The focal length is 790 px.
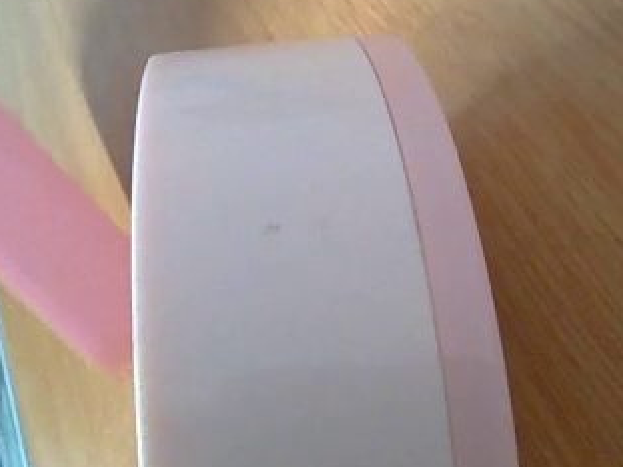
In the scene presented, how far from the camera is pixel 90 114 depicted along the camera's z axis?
30.2 cm

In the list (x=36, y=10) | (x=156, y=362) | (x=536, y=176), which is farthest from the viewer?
(x=36, y=10)

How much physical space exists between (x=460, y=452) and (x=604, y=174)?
0.195 ft

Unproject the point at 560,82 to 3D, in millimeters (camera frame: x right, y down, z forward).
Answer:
(35, -21, 110)

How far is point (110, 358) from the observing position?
0.639 feet

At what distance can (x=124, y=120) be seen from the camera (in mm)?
268

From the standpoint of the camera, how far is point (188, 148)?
0.07 metres

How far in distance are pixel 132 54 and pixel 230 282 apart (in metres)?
0.21

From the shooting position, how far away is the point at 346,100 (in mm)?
76

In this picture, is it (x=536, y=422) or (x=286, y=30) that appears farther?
(x=286, y=30)

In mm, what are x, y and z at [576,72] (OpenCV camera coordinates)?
(36, -22, 108)

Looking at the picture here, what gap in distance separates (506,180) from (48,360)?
1.010ft

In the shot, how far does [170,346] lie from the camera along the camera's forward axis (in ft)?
0.20

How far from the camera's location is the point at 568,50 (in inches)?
4.29

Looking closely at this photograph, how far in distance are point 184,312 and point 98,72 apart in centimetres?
24.9

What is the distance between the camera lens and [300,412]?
0.190ft

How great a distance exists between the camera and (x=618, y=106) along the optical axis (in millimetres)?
102

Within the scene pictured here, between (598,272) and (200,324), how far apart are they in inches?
2.57

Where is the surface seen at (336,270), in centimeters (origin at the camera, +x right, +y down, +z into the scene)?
(0.2, 0.3, 6.3)

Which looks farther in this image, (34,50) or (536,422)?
(34,50)

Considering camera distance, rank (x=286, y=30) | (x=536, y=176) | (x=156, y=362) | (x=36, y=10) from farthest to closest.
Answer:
1. (x=36, y=10)
2. (x=286, y=30)
3. (x=536, y=176)
4. (x=156, y=362)

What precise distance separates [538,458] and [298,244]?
70mm
